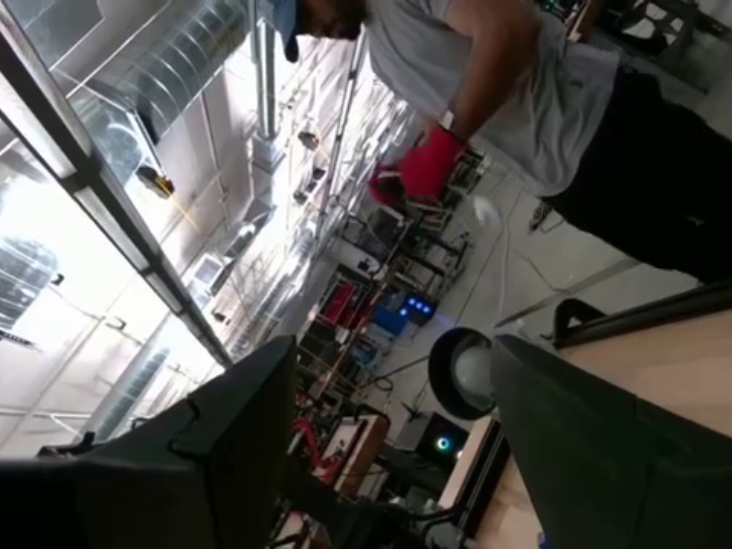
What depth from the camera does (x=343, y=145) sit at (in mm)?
5259

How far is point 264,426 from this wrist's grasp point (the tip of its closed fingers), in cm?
3.9

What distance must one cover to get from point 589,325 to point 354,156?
15.764 feet

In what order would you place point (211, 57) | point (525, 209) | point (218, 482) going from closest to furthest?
point (218, 482) < point (211, 57) < point (525, 209)

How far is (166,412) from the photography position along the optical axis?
0.068m

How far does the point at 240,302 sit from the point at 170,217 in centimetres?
136.8

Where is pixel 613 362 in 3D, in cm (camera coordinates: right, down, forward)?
(29.7, 10.5, 59.9)

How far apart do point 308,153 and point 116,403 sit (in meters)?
3.061

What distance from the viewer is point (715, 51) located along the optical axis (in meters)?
3.015

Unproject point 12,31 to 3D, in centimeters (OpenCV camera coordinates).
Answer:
(-95.7, -65.9, 130.5)

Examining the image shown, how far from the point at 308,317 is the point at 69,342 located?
224.4 cm

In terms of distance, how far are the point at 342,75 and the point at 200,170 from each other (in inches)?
72.72

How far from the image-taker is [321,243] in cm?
527.9

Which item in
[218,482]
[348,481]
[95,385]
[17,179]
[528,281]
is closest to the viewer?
[218,482]

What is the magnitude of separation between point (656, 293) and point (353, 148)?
368.8 cm

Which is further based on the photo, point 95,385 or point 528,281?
point 95,385

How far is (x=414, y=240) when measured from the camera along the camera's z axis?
5428 mm

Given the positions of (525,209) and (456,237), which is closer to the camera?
(525,209)

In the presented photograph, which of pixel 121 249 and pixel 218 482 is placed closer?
pixel 218 482

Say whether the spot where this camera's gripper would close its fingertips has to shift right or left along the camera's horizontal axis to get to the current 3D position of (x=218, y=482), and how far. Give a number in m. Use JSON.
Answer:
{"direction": "left", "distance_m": 0.026}

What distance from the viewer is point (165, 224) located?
157.80 inches

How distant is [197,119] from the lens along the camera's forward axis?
3.794m

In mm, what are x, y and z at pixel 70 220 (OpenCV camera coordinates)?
(-1599, -294, 2635)

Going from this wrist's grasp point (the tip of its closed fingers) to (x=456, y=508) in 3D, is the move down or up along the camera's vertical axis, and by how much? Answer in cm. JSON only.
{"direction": "down", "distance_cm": 32.4}

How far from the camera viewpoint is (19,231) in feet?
7.655

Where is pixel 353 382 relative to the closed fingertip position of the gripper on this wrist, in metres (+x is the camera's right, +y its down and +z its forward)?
(-0.140, 1.061, 4.891)

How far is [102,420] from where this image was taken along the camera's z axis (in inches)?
169.22
